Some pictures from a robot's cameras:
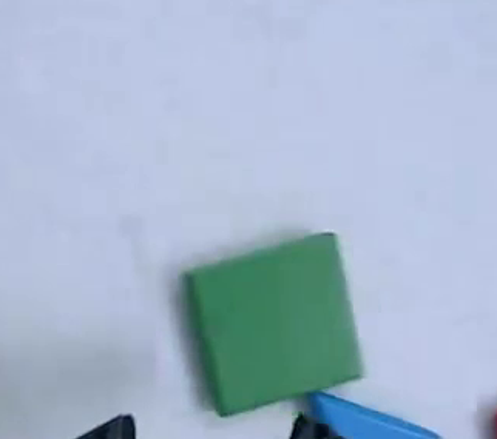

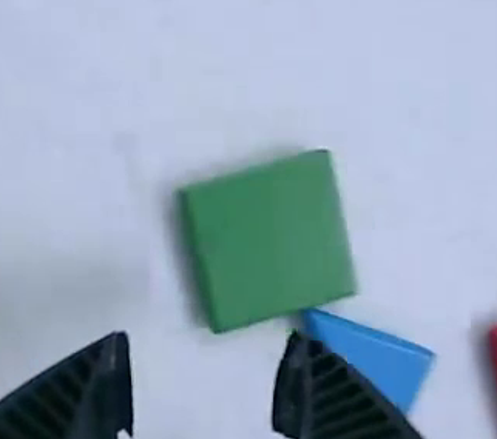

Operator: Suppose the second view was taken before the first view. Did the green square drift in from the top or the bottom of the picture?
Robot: the top
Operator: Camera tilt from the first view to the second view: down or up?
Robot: down
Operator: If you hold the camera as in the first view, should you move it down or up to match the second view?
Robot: down
